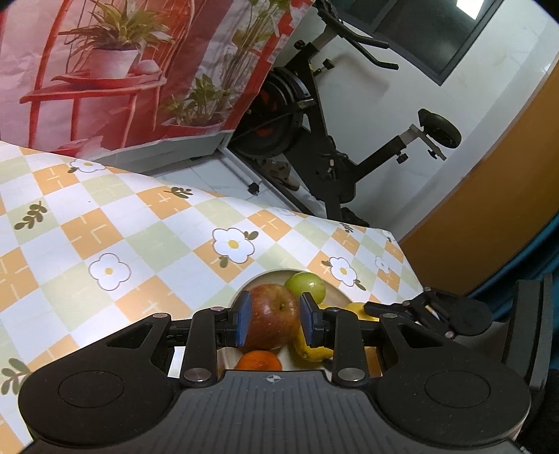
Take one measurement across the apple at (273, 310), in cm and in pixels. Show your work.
Physical size ≈ 6.0 cm
Endpoints: (269, 350), (277, 284)
Apparent size = √((277 - 269)² + (350 - 284)²) = 66 px
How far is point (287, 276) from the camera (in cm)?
30.0
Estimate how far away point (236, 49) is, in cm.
75.2
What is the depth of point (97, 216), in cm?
24.5
